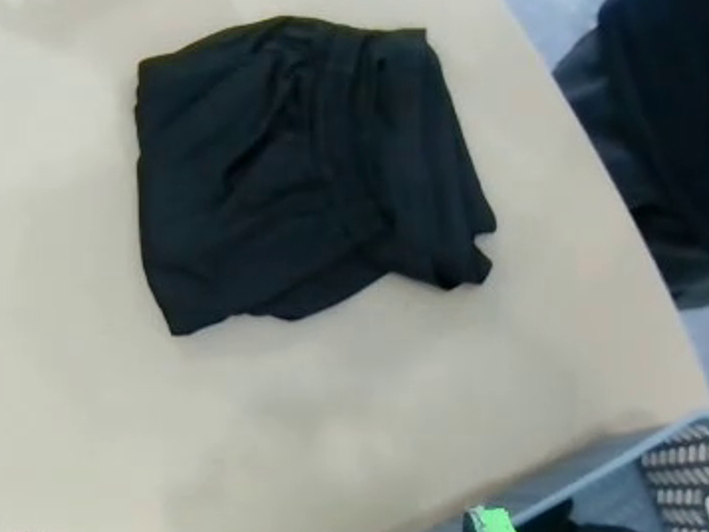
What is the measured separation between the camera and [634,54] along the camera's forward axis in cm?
67.0

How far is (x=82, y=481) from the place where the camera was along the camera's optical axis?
18.13 inches

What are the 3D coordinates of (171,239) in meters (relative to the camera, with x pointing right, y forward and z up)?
(-0.123, 0.481, 0.019)

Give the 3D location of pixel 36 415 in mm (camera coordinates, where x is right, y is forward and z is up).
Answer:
(-223, 467, -102)

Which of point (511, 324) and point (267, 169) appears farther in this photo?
point (511, 324)

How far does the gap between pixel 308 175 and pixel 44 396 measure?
0.24 m

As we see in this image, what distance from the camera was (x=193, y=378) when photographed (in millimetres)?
489

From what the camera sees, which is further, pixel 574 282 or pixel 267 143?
pixel 574 282

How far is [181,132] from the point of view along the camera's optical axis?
50.1 cm

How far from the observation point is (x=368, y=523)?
1.575 ft

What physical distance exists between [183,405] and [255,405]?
0.163ft

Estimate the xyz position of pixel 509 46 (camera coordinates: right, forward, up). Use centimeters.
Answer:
(13.3, 59.3, 18.8)

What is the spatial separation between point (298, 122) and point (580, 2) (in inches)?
56.21

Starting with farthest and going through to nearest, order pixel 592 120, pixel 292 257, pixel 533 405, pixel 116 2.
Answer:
pixel 592 120 > pixel 116 2 > pixel 533 405 > pixel 292 257

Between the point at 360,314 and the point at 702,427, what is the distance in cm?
24.8

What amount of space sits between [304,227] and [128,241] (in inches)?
5.18

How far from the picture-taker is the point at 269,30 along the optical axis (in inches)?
20.56

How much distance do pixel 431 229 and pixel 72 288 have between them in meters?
0.26

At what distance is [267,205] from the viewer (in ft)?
1.59

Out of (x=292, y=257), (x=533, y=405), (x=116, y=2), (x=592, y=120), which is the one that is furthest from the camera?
(x=592, y=120)

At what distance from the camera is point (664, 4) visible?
2.003 feet

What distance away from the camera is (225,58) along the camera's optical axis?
1.684 feet

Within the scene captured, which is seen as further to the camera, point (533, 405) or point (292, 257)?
point (533, 405)
